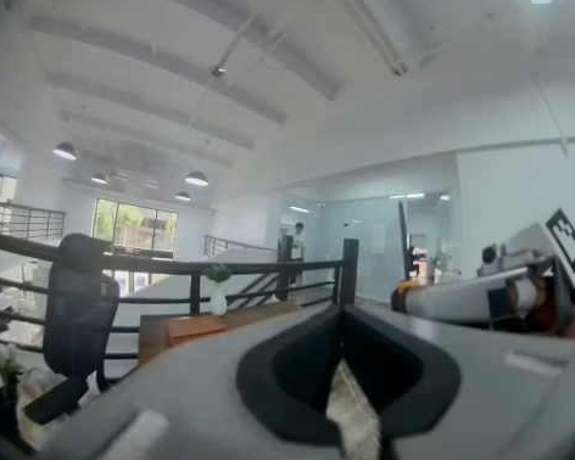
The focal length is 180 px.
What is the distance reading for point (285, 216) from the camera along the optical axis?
5.15 metres

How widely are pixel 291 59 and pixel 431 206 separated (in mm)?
4083

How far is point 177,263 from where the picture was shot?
3.585 ft

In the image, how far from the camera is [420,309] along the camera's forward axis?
0.10m

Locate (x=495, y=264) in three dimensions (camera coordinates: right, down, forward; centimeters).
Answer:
(19.6, 4.0, 10.7)

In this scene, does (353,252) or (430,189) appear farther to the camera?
(430,189)

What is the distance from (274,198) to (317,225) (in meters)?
1.68

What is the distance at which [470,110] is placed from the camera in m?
1.00

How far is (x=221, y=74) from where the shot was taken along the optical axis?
173.0 centimetres

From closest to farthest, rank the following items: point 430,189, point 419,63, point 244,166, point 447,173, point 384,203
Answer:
point 419,63 → point 447,173 → point 430,189 → point 384,203 → point 244,166

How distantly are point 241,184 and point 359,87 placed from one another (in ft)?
12.36

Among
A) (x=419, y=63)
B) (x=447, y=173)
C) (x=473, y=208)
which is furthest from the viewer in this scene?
(x=447, y=173)

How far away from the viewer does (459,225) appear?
96.34 inches

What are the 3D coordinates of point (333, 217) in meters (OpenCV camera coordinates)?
(1.268, -0.356, 5.028)

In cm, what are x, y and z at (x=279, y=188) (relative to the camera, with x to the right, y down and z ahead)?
(-17.1, -82.7, 362.5)

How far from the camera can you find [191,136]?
4.61 meters

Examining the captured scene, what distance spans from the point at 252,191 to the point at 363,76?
3326 mm

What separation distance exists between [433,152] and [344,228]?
11.232 ft

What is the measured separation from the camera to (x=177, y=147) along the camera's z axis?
5.01m

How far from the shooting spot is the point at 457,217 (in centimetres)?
249.6

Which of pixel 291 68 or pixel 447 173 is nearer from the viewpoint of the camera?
pixel 291 68

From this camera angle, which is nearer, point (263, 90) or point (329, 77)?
point (329, 77)

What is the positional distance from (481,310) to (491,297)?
0.01 meters
